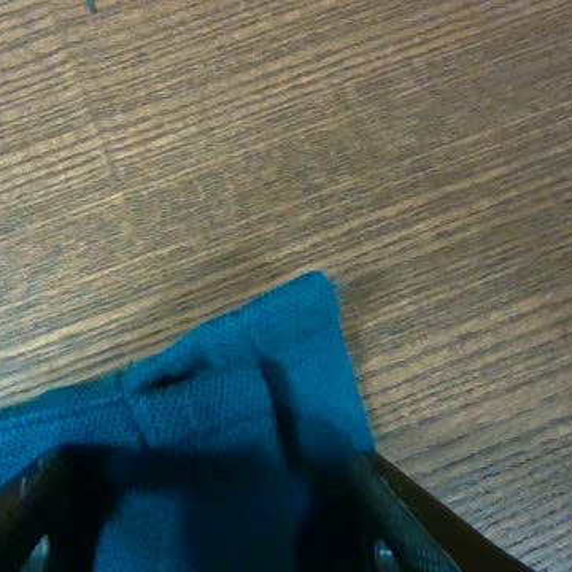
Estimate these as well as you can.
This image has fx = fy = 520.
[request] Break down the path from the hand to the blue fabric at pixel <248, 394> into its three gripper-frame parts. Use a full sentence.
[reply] I can touch the blue fabric at pixel <248, 394> with my fingertips by moving 6 mm to the right, 8 mm up and 14 mm forward.
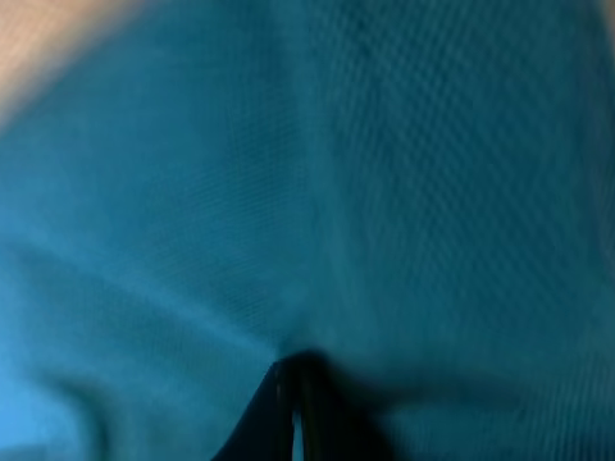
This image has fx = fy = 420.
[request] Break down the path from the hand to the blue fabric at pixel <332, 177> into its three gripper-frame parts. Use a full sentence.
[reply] I can touch the blue fabric at pixel <332, 177> with my fingertips by moving 6 mm to the right, 44 mm up and 14 mm forward.
